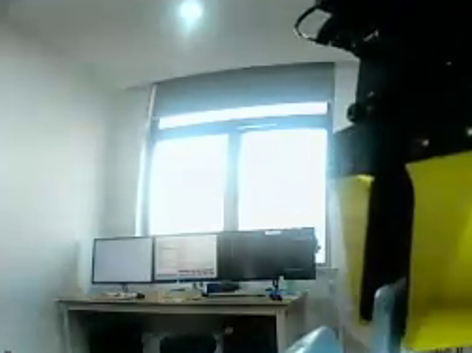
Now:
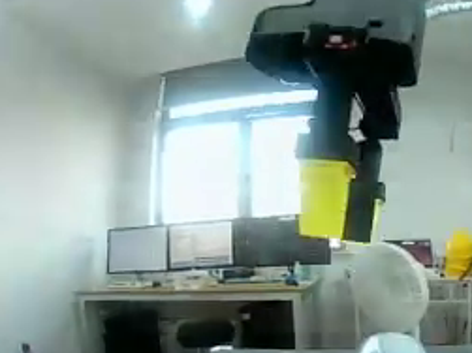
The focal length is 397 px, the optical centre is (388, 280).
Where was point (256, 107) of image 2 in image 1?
[246, 119]
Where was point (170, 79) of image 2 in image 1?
[160, 89]
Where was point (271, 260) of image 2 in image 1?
[256, 274]
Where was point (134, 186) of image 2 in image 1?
[121, 196]
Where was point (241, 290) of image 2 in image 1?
[225, 303]
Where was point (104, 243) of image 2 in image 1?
[89, 252]
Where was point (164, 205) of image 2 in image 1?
[150, 216]
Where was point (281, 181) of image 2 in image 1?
[268, 195]
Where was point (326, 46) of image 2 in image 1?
moved
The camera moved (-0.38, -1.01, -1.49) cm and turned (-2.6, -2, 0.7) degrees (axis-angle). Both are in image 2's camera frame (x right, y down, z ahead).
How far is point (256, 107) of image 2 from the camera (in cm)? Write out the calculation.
In image 1: (246, 119)
Lens distortion: too large to triangulate
Depth by eye ~ 277.7 cm
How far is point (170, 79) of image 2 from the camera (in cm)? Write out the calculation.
In image 1: (160, 89)
Lens distortion: too large to triangulate
Depth by eye ~ 268.5 cm
